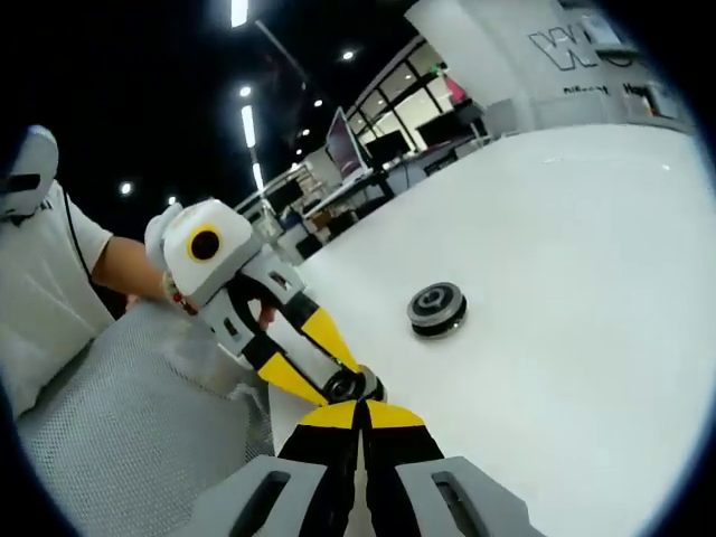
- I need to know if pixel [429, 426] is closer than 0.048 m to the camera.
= No
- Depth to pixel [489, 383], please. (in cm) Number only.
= 10.5
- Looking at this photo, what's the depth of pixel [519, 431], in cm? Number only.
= 7.3
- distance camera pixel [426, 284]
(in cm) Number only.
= 22.1
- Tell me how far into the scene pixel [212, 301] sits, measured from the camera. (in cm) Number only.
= 16.4
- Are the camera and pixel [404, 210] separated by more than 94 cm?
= No
